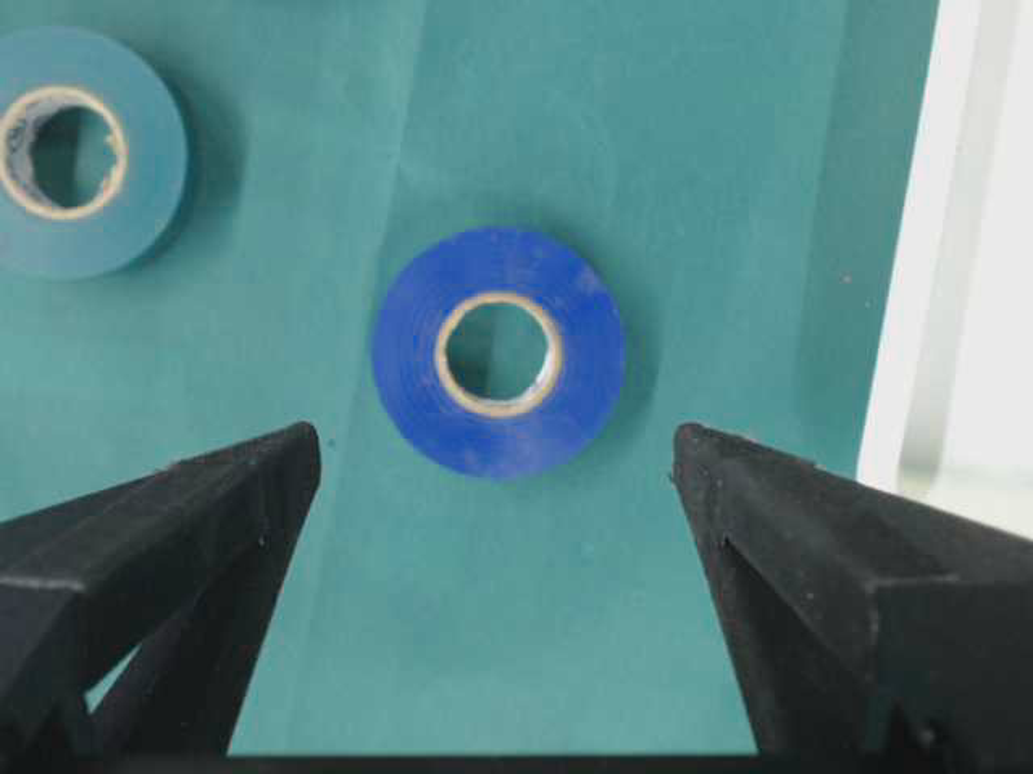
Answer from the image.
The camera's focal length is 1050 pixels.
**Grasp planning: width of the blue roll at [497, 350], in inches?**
I'd say 2.8 inches.

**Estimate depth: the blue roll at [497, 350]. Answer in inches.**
Depth: 12.3 inches.

